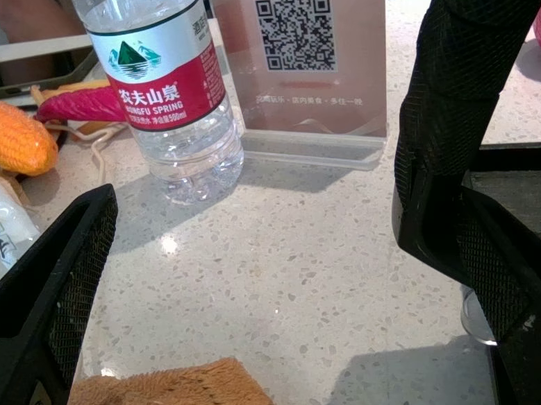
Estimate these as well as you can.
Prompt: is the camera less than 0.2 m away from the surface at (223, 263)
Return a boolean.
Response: false

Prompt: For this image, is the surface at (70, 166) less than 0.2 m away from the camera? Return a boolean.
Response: false

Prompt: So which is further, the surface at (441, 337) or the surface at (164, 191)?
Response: My answer is the surface at (164, 191).

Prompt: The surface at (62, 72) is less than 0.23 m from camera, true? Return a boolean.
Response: false

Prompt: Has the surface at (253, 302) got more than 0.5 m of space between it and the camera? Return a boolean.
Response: false

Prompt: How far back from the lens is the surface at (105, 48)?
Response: Looks like 0.224 m.

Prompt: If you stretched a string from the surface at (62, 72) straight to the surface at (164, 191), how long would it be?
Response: Estimated: 0.283 m.

